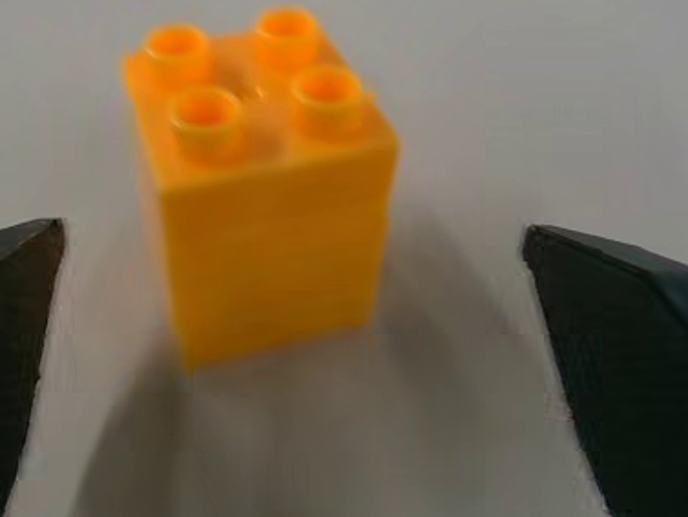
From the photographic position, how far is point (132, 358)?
0.114 meters

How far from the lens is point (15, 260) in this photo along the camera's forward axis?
78 millimetres

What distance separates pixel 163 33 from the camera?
0.347ft

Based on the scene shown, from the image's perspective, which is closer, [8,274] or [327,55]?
[8,274]

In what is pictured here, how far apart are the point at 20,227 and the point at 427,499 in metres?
0.064

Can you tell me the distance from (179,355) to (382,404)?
0.033 meters

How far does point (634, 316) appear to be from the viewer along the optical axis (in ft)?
0.265

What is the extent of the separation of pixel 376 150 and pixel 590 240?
2.9cm

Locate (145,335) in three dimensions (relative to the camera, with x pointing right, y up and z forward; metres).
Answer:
(-0.033, -0.013, 0.117)

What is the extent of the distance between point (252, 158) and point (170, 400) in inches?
1.67

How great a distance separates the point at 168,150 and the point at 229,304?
2.6 centimetres

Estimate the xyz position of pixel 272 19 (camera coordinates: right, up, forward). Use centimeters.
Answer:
(-1.1, 3.7, 10.9)

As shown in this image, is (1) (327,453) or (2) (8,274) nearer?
(2) (8,274)

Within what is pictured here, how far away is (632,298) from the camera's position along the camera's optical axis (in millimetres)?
81

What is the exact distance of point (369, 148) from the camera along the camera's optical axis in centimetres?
9.3

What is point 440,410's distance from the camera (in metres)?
0.110

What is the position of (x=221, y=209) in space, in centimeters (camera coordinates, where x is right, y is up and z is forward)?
(-1.6, 0.6, 9.3)

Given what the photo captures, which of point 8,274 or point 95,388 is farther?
point 95,388

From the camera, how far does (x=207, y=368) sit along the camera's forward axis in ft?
0.378

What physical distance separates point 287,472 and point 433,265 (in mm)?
45

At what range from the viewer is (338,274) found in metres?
0.110
